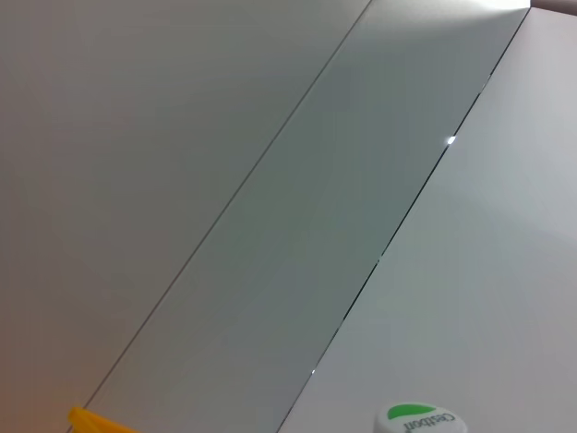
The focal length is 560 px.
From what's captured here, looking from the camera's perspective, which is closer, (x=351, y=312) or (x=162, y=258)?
(x=162, y=258)

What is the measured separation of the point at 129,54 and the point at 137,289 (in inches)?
8.65

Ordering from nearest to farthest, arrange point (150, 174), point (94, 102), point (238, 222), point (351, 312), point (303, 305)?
point (94, 102) → point (150, 174) → point (238, 222) → point (303, 305) → point (351, 312)

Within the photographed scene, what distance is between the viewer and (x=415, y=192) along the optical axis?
3.227 ft

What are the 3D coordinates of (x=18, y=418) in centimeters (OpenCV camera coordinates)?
(-23.2, 17.4, 48.5)

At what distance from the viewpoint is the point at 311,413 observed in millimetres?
887

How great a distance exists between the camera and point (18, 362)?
18.31 inches

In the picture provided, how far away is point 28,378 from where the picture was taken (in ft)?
1.570

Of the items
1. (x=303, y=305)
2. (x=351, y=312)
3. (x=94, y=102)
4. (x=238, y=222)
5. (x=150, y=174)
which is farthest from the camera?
(x=351, y=312)

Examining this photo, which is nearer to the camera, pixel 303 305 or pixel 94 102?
pixel 94 102

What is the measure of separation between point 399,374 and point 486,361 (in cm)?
12.8

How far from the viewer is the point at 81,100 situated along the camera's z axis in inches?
17.06

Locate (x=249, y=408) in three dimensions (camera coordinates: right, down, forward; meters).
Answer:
(-0.055, 0.271, 0.796)

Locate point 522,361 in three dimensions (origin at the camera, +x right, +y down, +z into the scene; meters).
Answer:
(0.340, 0.211, 0.827)

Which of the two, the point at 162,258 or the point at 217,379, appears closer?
the point at 162,258

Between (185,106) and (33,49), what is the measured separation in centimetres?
14.5

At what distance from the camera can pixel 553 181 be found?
0.931m

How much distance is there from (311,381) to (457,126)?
51.8 cm

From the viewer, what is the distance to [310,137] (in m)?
0.682

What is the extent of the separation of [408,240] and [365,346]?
7.71 inches

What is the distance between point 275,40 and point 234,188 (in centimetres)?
16.0

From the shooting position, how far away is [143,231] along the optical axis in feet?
1.711

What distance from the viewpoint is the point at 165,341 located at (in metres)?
0.600
